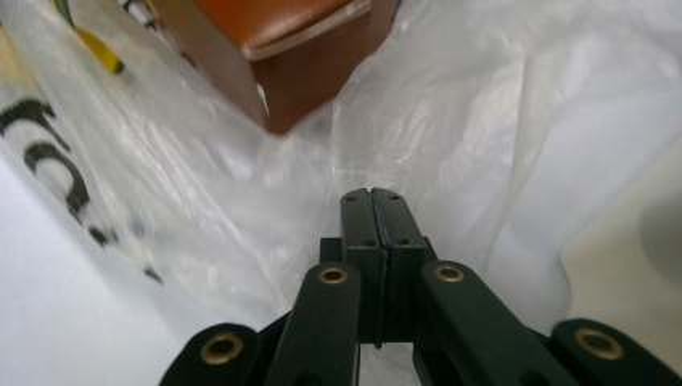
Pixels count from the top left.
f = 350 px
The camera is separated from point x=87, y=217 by 112 mm.
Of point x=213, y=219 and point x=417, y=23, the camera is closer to point x=213, y=219.
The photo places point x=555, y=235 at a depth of 125 mm.
